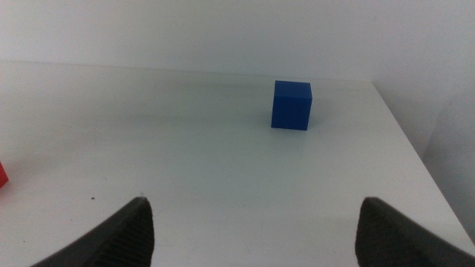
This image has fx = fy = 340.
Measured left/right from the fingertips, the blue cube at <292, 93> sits 66 mm right.
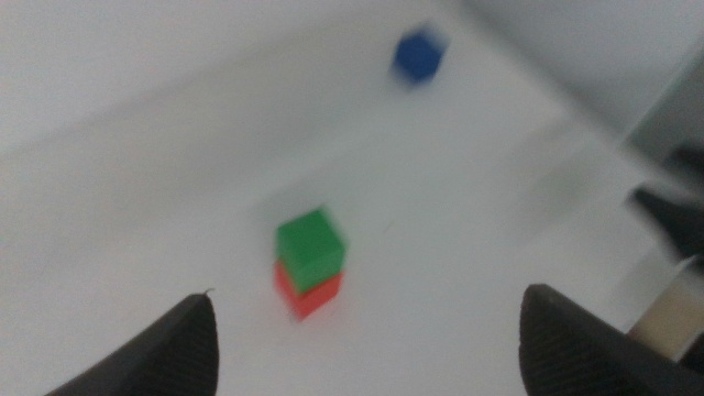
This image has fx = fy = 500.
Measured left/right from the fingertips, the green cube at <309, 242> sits 41 mm left.
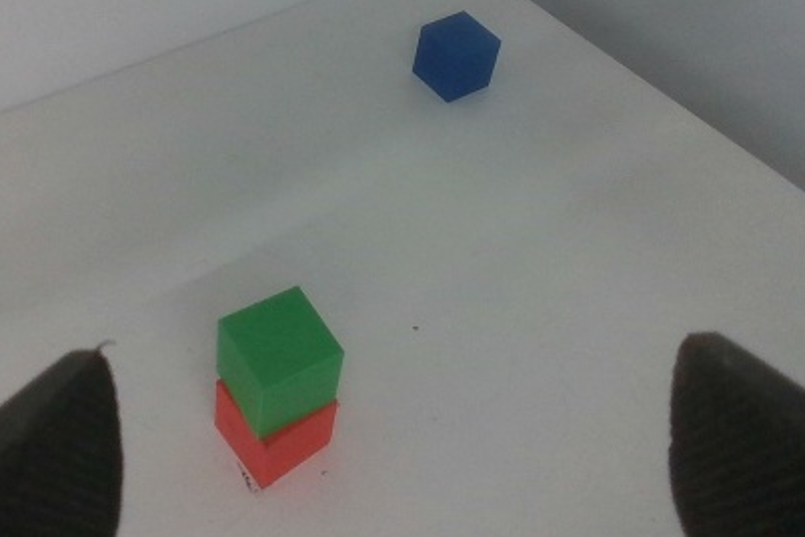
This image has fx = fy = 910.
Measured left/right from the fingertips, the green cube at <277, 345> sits 48 mm left.
